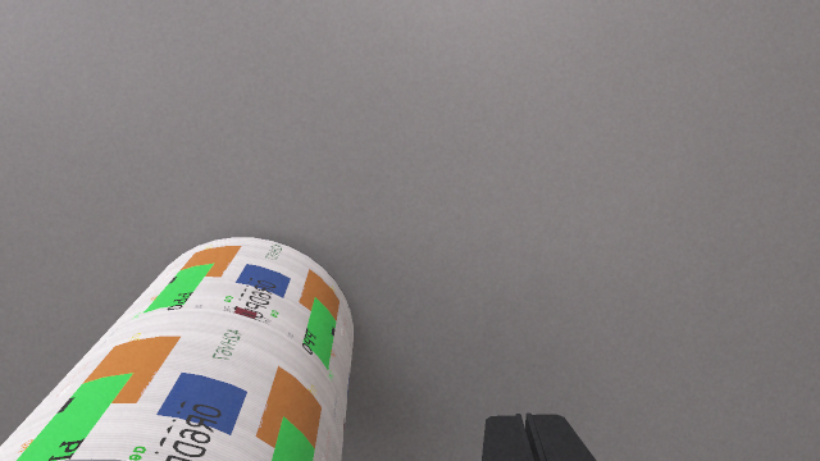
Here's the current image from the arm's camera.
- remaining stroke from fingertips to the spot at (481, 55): 96 mm
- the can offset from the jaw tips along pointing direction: 14 mm
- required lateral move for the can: Left
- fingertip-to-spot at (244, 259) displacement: Left 72 mm, then up 3 mm, then forward 69 mm
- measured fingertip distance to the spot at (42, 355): 186 mm
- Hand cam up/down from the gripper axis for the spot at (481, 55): Up
